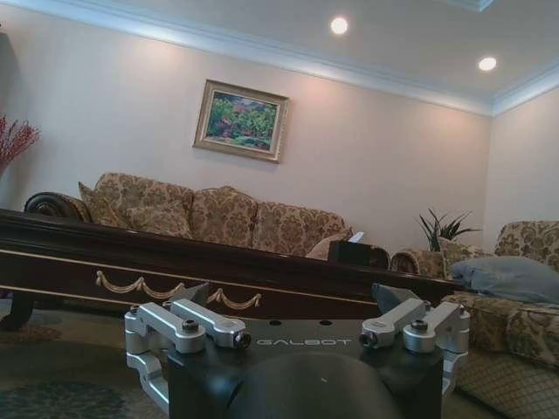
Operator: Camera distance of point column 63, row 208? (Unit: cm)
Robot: 189.7 centimetres from the camera.
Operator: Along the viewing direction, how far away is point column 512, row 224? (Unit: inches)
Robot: About 79.7 inches.
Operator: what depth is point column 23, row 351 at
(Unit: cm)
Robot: I'd estimate 121.0 centimetres.
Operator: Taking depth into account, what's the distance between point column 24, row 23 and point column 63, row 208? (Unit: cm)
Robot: Roughly 198.6 centimetres.
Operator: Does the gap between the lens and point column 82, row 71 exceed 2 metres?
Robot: Yes.
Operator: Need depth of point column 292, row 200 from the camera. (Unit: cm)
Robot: Depth: 298.6 centimetres.
